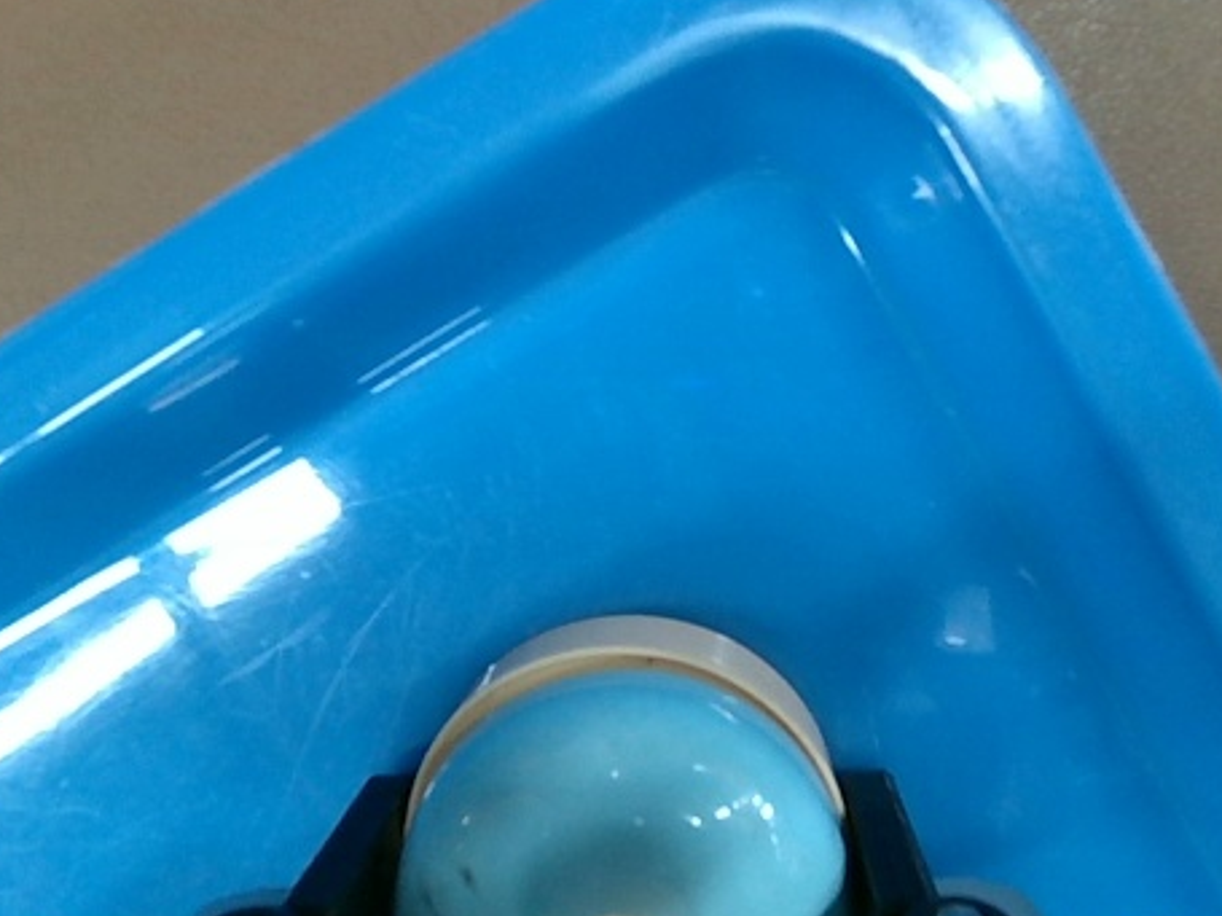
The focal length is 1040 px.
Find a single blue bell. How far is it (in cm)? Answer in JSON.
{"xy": [621, 860], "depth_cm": 11.7}
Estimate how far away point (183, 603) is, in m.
0.152
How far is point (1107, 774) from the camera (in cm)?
15.0
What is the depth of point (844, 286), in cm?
14.5
